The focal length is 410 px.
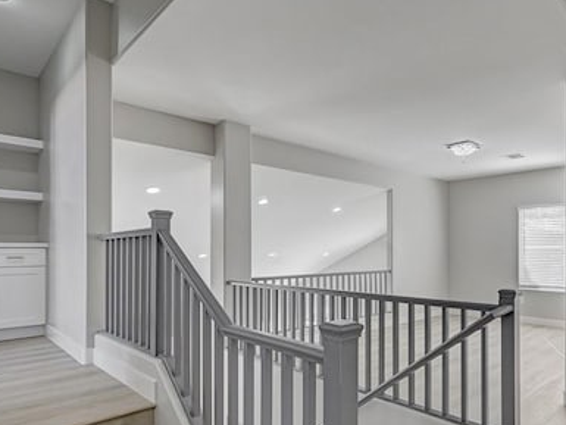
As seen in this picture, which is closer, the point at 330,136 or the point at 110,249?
the point at 110,249

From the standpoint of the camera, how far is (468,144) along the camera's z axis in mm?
4859

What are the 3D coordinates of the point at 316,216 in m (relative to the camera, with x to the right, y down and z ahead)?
(0.74, 0.10, 8.38)

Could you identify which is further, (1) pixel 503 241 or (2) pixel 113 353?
(1) pixel 503 241

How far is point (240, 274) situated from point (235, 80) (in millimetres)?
2156

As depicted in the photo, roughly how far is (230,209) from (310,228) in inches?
163

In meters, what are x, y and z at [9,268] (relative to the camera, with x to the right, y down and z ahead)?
(-2.40, 0.53, 4.21)

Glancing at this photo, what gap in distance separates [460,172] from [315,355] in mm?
6467

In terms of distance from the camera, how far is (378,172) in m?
6.71

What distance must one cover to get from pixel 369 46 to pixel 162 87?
1994mm

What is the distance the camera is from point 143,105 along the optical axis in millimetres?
4602

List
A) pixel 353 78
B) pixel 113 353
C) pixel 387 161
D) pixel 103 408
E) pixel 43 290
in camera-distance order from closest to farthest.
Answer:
1. pixel 103 408
2. pixel 113 353
3. pixel 353 78
4. pixel 43 290
5. pixel 387 161

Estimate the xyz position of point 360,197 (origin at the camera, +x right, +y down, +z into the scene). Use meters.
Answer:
(1.54, -0.27, 7.85)

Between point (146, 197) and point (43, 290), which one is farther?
point (146, 197)

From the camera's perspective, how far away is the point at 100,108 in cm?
344

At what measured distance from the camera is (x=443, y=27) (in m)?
2.59

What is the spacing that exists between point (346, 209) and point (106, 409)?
6.51 metres

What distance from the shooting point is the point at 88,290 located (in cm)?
327

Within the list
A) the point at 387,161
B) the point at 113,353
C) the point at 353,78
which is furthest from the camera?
the point at 387,161

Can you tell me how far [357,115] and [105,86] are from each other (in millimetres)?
2300

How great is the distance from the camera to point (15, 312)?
13.7 ft

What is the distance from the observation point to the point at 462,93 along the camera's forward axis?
3.59m

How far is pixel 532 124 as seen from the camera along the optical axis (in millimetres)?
4244
